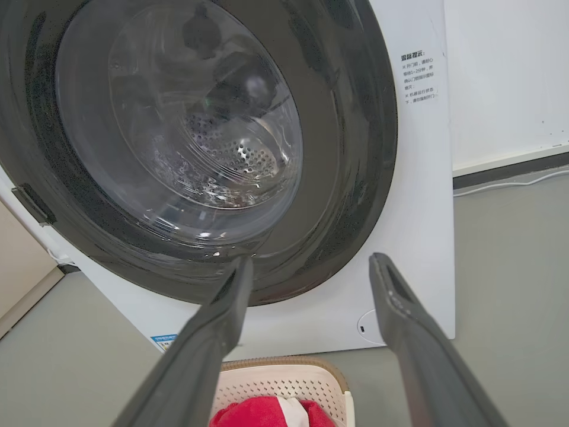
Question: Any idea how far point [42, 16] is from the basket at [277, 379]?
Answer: ~47.9 cm

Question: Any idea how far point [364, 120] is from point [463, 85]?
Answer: ~54.9 cm

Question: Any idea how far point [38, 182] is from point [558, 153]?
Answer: ~108.7 cm

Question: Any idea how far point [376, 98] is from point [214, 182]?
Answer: ~23.0 cm

